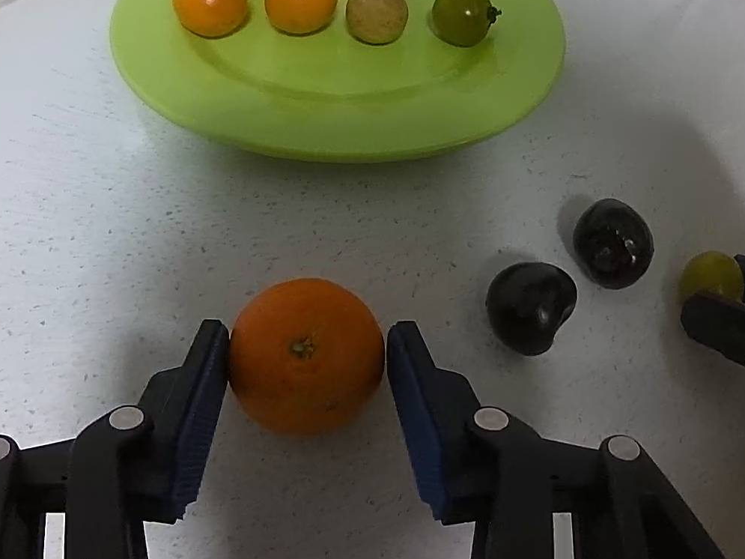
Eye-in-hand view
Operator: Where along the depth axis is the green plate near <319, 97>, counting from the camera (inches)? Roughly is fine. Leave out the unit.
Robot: 7
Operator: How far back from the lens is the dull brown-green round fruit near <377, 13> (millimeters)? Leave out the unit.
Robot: 176
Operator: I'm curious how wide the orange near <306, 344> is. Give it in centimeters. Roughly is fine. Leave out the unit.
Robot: 4
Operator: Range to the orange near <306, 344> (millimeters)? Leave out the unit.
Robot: 101
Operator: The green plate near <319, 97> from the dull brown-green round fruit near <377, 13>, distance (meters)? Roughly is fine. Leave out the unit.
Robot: 0.05
